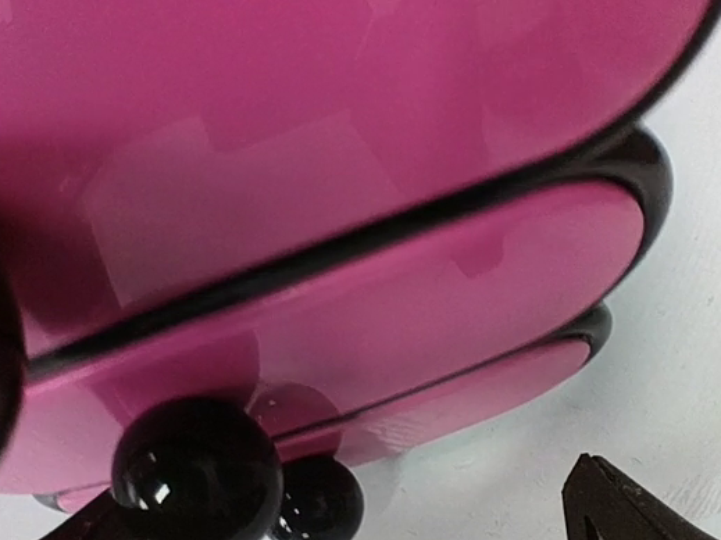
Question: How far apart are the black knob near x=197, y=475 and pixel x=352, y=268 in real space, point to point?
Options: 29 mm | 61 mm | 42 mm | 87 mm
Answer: 42 mm

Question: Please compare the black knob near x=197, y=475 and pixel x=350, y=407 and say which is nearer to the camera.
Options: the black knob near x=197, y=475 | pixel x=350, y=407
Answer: the black knob near x=197, y=475

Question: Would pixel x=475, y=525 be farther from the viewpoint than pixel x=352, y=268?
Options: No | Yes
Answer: Yes

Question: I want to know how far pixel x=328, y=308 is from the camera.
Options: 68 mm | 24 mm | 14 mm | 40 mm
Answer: 68 mm

